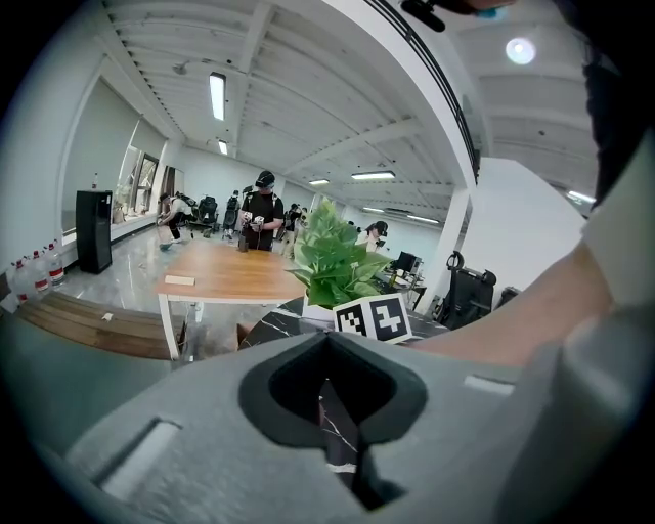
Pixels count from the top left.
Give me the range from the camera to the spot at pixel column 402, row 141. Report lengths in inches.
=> ~77.0 in
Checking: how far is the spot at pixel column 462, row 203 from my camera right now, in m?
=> ~2.163 m
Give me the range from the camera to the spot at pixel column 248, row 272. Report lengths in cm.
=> ~109.3 cm
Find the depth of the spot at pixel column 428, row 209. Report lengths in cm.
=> ~425.9 cm
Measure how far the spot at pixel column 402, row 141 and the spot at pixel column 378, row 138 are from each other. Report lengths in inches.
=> ~17.7 in
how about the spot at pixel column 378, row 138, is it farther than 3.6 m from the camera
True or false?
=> false
